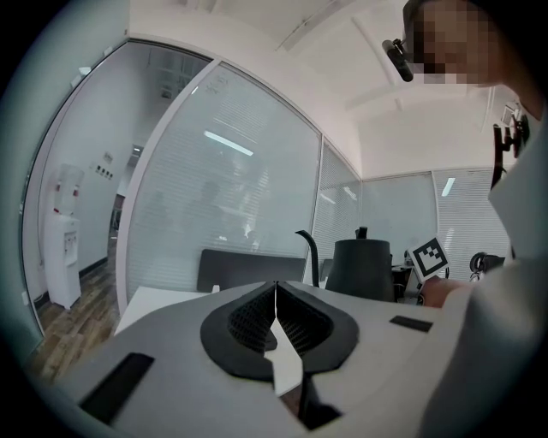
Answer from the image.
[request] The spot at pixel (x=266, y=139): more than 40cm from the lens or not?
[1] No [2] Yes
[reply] [2]
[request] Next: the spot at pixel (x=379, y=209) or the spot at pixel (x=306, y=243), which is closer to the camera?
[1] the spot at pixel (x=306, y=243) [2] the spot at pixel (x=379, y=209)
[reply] [1]
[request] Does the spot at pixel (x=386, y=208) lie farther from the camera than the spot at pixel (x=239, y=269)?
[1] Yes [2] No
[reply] [1]
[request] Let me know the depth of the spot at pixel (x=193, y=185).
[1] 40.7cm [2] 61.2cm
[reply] [2]
